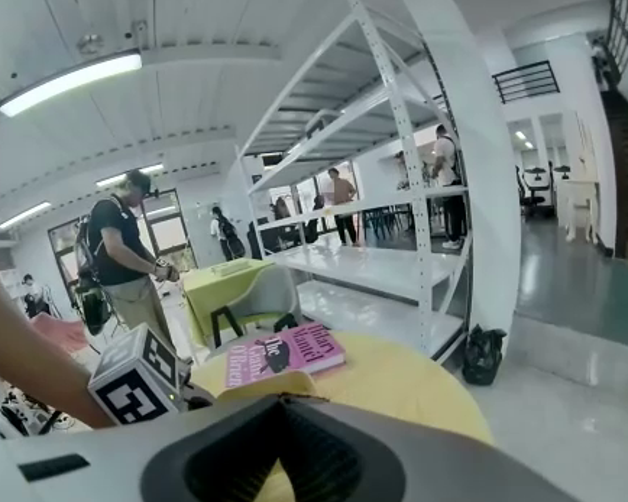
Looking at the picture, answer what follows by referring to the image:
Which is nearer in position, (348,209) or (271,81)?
(348,209)

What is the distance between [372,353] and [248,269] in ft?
3.484

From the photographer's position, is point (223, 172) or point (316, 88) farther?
point (223, 172)

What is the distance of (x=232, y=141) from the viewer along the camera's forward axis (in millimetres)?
3629

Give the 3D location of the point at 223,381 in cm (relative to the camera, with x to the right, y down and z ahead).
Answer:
(-19.0, 28.1, 39.0)

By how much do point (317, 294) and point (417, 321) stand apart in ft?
3.776

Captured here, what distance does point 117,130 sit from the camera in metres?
2.113

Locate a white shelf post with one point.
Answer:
(408, 167)

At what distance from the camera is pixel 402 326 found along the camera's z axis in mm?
1445

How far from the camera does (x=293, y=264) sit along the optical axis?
1.953 meters

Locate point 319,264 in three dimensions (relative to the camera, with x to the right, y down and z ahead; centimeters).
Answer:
(4.2, 10.2, 173.9)

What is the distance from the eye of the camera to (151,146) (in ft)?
9.369

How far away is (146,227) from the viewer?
4111mm

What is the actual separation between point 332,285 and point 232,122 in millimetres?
3167

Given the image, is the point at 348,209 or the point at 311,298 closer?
the point at 348,209

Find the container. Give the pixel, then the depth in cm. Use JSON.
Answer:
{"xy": [259, 384], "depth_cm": 32.5}

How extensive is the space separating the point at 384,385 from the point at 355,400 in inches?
2.35

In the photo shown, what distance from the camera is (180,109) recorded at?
242.1cm

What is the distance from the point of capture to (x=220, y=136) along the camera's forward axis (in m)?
3.470
